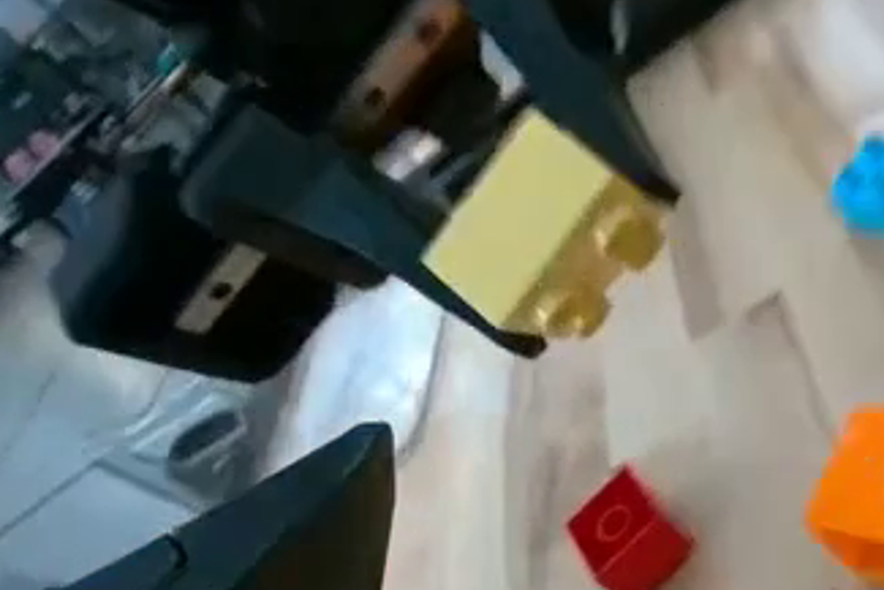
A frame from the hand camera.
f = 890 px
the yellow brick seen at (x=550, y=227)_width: 1.1 in
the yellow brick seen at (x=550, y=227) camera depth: 5.6 in
